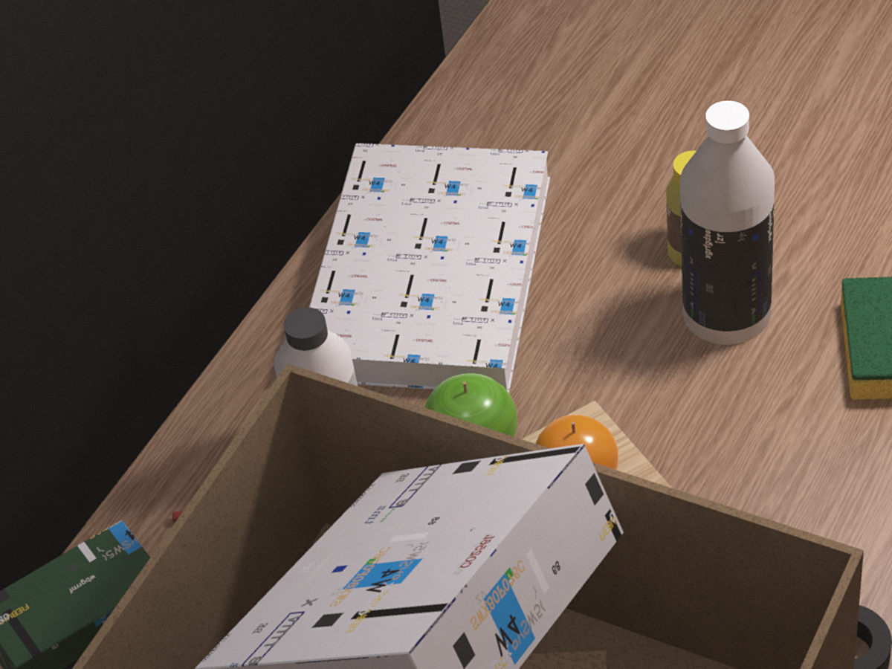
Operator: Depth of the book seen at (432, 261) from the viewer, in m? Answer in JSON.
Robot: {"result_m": 1.63}
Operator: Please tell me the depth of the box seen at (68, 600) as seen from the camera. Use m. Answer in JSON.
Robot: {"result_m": 1.39}
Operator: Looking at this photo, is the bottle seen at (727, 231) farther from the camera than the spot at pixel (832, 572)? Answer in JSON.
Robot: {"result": true}
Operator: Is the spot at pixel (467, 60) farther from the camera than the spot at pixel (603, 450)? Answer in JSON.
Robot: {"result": true}
